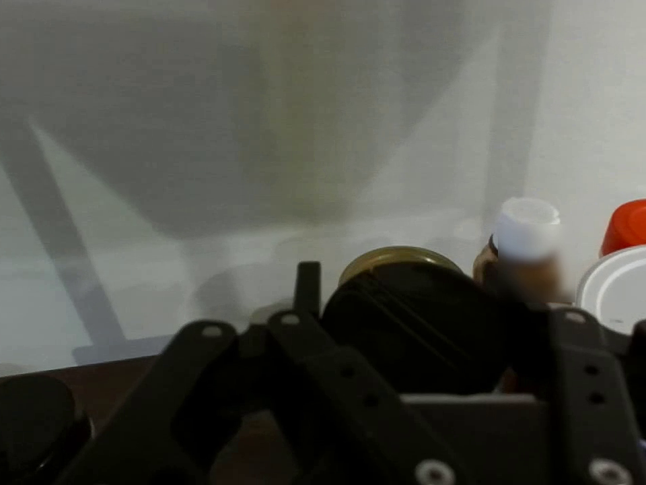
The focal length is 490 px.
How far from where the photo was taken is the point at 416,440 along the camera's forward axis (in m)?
0.075

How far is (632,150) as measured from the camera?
450 mm

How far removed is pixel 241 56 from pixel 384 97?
0.376ft

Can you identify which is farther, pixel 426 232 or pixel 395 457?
pixel 426 232

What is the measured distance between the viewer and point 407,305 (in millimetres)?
153

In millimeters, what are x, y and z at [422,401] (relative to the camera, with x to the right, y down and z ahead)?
(19, 31, 95)

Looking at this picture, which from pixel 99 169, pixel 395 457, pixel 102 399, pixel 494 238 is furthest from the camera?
pixel 99 169

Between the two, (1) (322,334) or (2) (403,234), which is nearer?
(1) (322,334)

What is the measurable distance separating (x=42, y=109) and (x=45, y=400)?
247 mm

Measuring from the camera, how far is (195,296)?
491 millimetres

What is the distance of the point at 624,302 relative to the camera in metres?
0.195

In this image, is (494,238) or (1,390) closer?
(1,390)

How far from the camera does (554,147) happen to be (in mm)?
438

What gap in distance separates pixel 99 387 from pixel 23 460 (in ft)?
0.584

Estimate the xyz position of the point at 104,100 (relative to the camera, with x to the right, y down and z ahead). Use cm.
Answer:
(-16.3, -10.6, 36.6)

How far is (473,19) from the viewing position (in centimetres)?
36.5

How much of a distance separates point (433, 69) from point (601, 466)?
0.357 meters

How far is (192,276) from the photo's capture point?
1.562 feet

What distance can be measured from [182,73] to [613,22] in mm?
327

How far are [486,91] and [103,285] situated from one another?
0.385 m

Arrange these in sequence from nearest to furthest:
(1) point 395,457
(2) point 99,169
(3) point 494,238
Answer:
(1) point 395,457
(3) point 494,238
(2) point 99,169

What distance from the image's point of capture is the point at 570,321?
0.402 feet

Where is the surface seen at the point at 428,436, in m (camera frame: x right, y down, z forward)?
(0.016, 0.030, 0.075)
